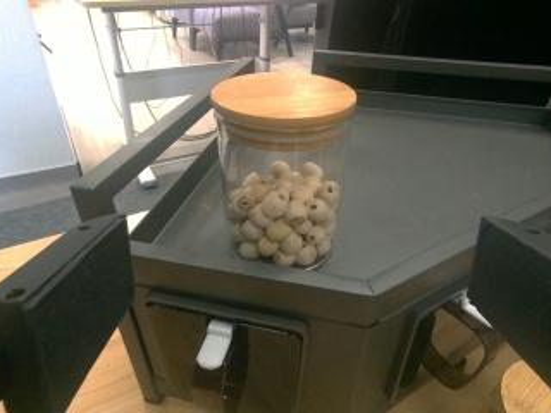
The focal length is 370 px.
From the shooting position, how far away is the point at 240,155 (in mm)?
163

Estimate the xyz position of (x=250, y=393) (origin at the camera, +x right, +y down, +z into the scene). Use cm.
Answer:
(-1.5, 10.8, 21.5)

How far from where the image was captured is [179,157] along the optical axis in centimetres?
181.8

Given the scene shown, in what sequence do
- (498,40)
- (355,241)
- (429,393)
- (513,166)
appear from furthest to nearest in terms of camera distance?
(498,40)
(513,166)
(429,393)
(355,241)

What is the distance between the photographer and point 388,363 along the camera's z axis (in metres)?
0.203

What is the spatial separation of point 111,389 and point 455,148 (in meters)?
0.338

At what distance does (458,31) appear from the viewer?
1.289 m

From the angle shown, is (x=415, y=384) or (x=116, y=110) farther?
(x=116, y=110)

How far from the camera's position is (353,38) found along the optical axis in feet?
4.821

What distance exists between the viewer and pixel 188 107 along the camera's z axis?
0.243m

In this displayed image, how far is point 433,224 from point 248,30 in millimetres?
3211

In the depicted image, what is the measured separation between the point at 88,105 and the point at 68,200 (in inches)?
42.51

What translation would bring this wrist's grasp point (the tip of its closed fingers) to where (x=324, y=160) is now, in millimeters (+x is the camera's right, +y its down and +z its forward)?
(14, -27, 53)

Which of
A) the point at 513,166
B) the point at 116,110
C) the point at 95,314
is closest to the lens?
the point at 95,314

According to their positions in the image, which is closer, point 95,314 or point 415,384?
point 95,314

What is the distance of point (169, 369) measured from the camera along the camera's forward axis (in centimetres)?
22.0

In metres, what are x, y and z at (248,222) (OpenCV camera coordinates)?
(-0.013, 0.008, 0.183)

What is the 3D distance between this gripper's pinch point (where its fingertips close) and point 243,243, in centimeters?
8.4

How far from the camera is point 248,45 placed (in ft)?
10.389

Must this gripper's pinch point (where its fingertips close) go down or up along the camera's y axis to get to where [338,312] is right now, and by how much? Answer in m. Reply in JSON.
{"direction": "down", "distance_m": 0.041}

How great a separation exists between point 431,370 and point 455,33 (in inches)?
54.63

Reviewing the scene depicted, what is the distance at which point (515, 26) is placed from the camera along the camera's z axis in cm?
113.8

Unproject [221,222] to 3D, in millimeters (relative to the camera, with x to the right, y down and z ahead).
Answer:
(-34, 10, 231)

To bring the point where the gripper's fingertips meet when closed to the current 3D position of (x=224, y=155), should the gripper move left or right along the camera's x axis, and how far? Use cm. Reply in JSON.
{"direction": "left", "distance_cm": 3.1}

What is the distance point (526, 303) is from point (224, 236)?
6.48 inches

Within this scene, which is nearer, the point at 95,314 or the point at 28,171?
the point at 95,314

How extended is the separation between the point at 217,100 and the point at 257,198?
0.153ft
